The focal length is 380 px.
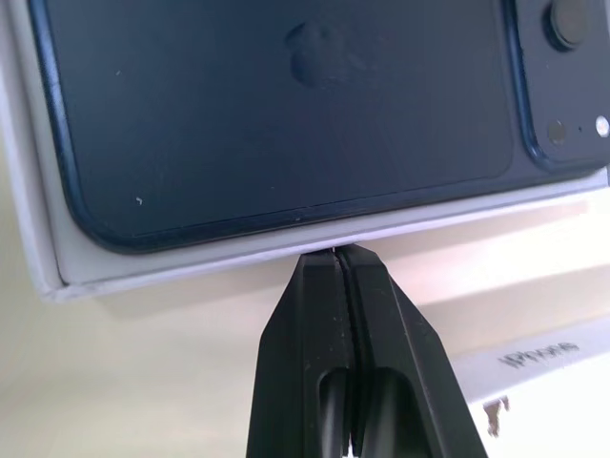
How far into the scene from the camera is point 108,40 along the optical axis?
0.08 metres

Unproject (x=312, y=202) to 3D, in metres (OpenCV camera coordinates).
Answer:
(0.003, -0.006, 0.091)

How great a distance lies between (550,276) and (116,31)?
19.0 cm

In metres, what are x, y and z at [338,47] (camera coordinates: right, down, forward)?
(0.010, -0.045, 0.092)

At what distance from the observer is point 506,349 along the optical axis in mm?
141

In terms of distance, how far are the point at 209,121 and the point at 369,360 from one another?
0.200 feet

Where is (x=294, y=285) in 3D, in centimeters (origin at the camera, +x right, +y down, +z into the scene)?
(-0.1, 1.2, 7.9)

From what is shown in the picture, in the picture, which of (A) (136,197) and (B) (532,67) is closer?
(A) (136,197)

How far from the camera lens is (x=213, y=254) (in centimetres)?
9.0

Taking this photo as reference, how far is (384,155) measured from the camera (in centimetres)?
9.8

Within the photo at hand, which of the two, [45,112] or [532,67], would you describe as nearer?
[45,112]

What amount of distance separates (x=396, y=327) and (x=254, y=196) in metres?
0.04

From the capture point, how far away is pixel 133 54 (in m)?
0.08

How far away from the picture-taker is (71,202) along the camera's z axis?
0.265ft

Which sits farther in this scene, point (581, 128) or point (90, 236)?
point (581, 128)

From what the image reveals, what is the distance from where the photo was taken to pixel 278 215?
8.9 cm

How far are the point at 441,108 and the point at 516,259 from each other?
0.309 ft

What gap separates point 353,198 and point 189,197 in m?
0.04

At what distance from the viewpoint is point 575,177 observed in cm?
12.3

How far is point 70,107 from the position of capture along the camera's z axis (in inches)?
3.16

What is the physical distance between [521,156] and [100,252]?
11.7 cm
